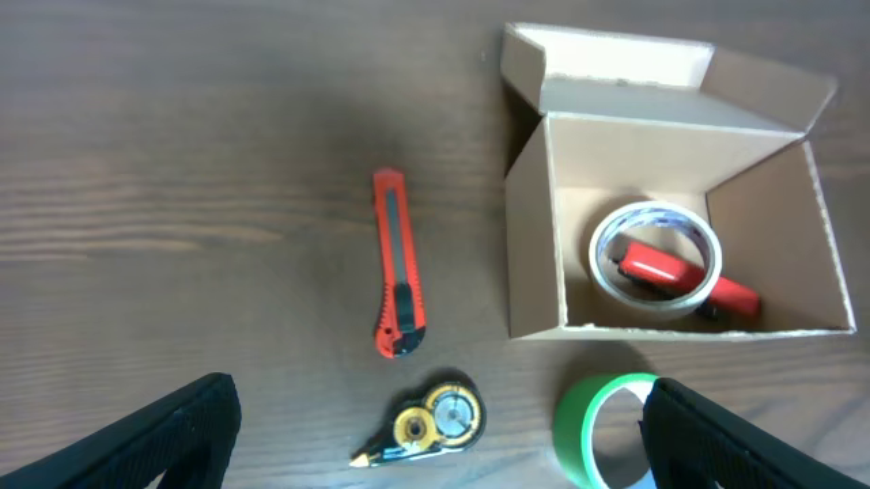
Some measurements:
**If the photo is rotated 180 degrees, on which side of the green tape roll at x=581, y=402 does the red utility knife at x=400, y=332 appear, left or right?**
Right.

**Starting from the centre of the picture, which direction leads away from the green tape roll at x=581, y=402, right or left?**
Left.

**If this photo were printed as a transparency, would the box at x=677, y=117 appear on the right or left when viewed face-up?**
Right.

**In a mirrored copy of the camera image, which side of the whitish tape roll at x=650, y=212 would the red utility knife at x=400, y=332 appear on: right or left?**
Right.

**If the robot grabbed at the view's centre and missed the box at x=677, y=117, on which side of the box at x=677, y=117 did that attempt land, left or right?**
Left.

